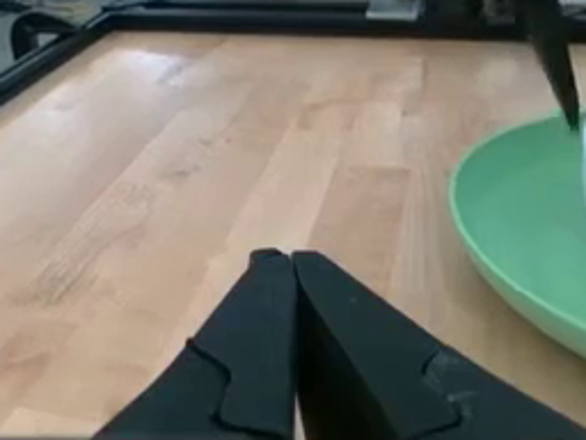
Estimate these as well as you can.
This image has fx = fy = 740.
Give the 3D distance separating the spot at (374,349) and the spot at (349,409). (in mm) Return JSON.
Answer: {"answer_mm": 7}
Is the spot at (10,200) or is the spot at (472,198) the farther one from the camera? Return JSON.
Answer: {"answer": "spot at (10,200)"}
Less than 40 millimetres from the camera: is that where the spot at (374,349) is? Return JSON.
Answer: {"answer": false}
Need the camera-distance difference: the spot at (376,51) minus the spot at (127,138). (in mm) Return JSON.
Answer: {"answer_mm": 158}
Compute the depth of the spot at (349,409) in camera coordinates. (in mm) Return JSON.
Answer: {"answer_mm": 77}
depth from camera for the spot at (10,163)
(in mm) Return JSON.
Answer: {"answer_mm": 518}
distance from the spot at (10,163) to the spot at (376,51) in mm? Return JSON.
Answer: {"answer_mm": 364}
